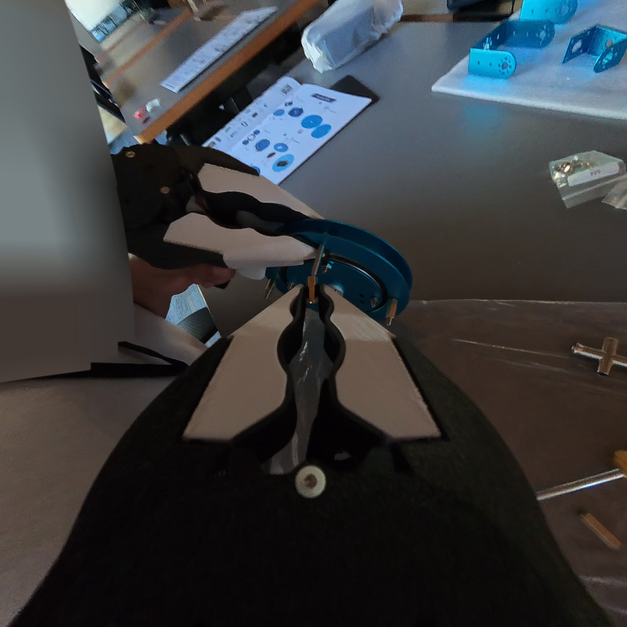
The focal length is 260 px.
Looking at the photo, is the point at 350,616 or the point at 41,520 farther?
the point at 41,520

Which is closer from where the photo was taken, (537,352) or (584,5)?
(537,352)

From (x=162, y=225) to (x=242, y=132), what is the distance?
0.481 m

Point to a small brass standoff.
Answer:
(311, 288)

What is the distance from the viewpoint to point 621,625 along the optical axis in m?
0.128

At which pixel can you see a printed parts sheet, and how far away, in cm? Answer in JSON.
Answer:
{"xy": [288, 129], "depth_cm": 47.1}

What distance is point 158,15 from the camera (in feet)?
7.076

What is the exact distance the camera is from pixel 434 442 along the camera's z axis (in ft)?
0.205

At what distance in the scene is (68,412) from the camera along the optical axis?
0.160 m

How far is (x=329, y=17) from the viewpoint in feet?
1.588

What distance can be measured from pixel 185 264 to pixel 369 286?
12.4cm

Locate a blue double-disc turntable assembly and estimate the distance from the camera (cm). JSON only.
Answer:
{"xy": [356, 258], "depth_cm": 16.7}

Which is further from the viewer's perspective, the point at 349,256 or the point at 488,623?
the point at 349,256

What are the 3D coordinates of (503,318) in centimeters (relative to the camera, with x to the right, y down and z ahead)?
(15.0, 0.4, 20.8)

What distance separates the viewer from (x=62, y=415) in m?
0.157

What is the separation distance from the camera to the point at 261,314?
0.353 feet

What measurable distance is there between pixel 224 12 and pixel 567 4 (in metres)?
1.483

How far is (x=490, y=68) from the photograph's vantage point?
0.322m

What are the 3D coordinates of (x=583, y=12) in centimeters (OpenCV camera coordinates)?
(32.5, -36.3, 31.7)

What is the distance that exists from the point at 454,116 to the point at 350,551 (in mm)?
439
